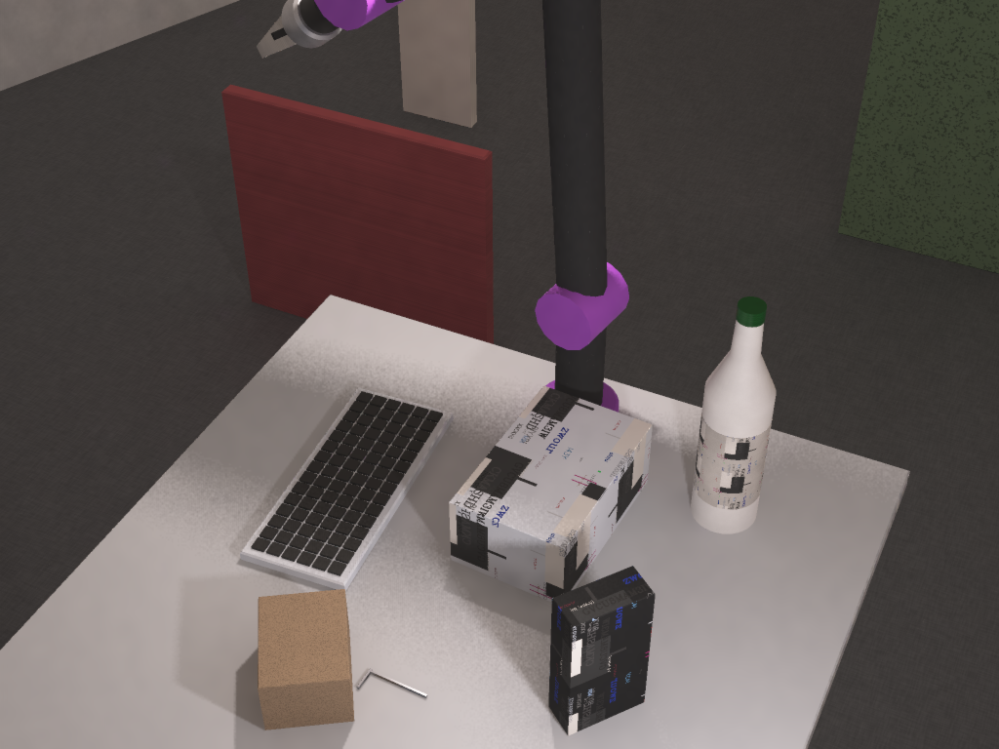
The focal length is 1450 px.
what depth is the bottle @ (735, 429) at
A rough figure will do.
Answer: The photo places the bottle @ (735, 429) at a depth of 155 centimetres.
what depth is the box @ (304, 659) at
A rough figure will do.
Answer: The photo places the box @ (304, 659) at a depth of 143 centimetres.
what depth is point (276, 3) at
A rough figure will do.
Answer: The photo places point (276, 3) at a depth of 459 centimetres.
what depth is the hex key @ (390, 681) at
A rough figure will do.
Answer: The photo places the hex key @ (390, 681) at a depth of 150 centimetres.
